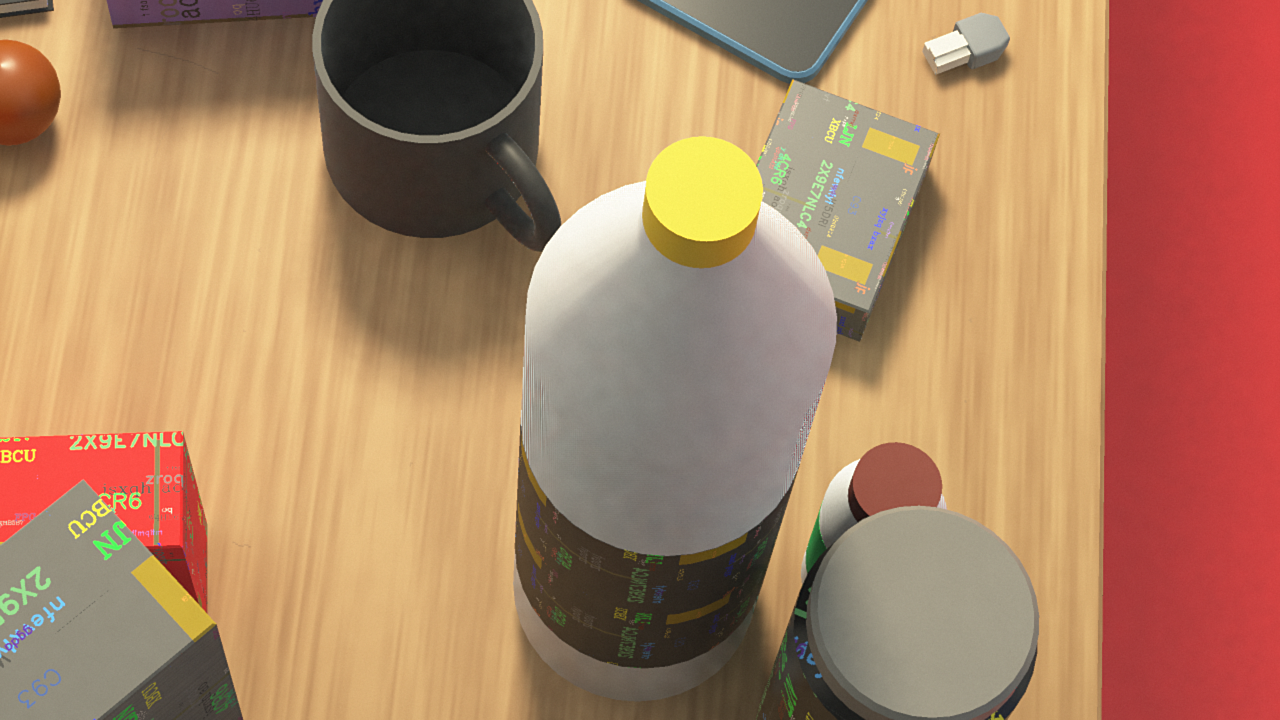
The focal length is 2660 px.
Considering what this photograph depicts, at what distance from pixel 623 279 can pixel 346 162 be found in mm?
302

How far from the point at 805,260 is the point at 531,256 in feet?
0.939

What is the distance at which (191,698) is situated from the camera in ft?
2.684

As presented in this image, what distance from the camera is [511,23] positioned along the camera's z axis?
99.5cm

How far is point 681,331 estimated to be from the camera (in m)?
0.703

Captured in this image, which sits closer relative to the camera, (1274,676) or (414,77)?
(414,77)

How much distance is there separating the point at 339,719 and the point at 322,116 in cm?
22.2

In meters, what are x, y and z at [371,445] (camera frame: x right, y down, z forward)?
(-0.099, 0.031, 0.977)

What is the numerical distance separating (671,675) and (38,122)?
318 millimetres

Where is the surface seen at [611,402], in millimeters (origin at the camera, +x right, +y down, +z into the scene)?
(-8, 12, 724)

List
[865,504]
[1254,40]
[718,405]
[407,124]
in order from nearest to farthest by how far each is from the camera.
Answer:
1. [718,405]
2. [865,504]
3. [407,124]
4. [1254,40]

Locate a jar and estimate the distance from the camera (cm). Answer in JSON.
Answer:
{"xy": [908, 625], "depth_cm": 80.4}

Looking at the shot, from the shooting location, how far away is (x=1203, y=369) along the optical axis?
1691 millimetres

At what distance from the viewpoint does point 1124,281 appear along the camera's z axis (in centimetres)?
171.3

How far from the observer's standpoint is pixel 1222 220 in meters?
1.735

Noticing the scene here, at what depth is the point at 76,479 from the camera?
0.868 metres

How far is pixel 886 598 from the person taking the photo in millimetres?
807

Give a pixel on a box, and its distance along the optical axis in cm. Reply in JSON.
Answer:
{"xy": [845, 189], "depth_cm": 100.0}

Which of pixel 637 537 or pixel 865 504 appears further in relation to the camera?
pixel 865 504
